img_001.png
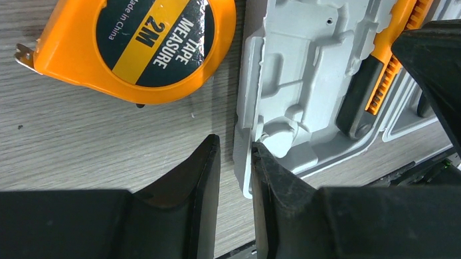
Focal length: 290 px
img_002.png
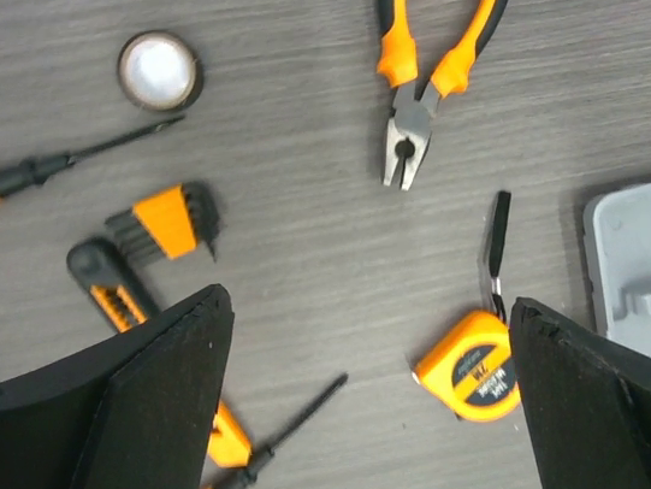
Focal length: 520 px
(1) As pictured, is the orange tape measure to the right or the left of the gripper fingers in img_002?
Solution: right
